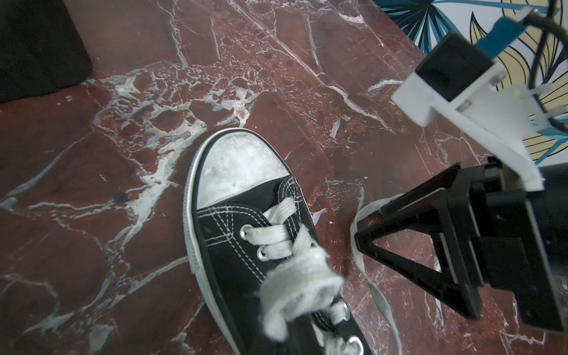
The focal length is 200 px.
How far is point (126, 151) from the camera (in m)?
0.158
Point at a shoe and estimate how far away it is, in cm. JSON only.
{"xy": [271, 313], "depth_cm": 7.2}
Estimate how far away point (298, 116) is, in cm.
23.4
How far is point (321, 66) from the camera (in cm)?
28.8
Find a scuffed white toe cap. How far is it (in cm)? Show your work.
Location: (241, 163)
Endpoints: (222, 136), (243, 191)
Span in the image = √((243 - 222)² + (191 - 136)²) = 59 px
Physical span ≈ 4.3 cm
Depth = focal length × physical span / span in the image = 200 × 4.3 / 59 = 14.6 cm
